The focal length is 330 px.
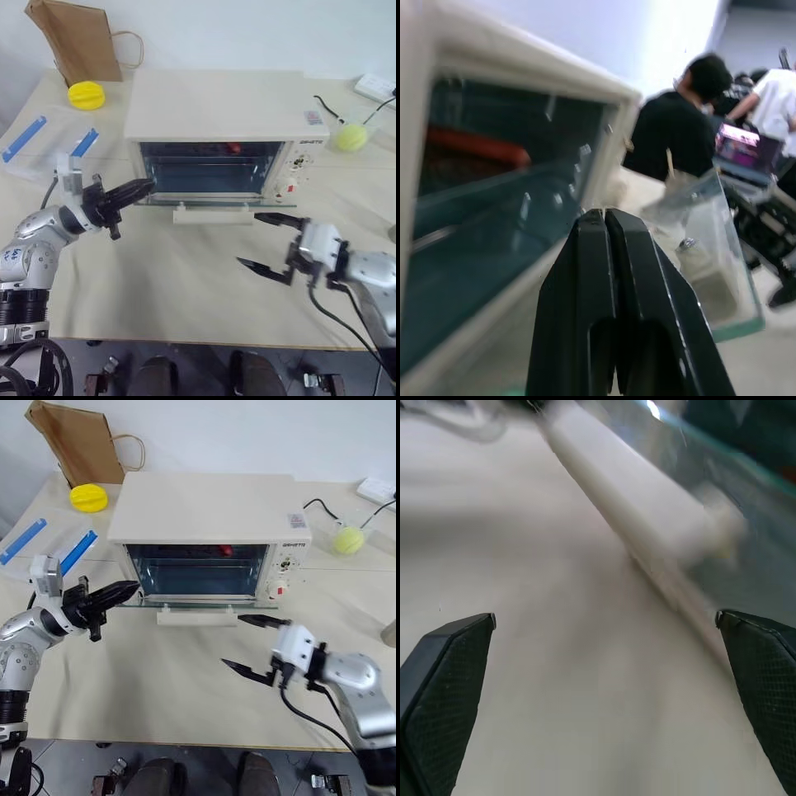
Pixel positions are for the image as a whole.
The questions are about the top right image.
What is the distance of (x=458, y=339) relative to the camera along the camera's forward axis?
17.8 cm

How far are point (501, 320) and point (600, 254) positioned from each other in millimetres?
176

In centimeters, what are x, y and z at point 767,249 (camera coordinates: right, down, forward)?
(14.9, 4.6, 29.2)

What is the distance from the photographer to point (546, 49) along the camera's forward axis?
0.453ft

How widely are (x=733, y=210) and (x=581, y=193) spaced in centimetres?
15.9

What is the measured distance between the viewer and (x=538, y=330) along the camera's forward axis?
0.062 metres

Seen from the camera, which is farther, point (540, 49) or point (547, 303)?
point (540, 49)

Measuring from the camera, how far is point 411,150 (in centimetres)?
9.1

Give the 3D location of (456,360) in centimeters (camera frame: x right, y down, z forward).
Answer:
(-7.9, 9.1, 17.7)

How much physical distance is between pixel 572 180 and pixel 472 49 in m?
0.277

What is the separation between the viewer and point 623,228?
0.078 m

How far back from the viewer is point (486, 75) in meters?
0.115

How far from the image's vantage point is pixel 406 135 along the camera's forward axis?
8.8cm

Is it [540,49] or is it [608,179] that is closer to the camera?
[540,49]

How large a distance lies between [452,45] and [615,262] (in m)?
0.074

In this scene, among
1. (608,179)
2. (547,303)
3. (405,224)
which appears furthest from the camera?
(608,179)

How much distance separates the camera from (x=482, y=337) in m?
0.194

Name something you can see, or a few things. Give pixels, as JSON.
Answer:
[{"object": "tray", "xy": [473, 147]}]
